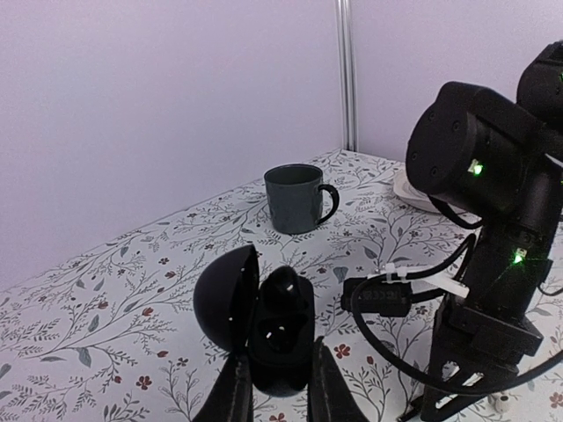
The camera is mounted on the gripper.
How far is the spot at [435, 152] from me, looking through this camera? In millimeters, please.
It's roughly 145 mm from the lens.
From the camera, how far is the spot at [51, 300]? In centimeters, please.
I'd say 34.7 cm.
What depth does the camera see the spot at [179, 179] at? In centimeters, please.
That's 56.1 cm.
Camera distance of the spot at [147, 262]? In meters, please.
The depth is 0.428 m.
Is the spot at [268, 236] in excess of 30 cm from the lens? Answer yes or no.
yes
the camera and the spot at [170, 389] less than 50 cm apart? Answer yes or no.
yes
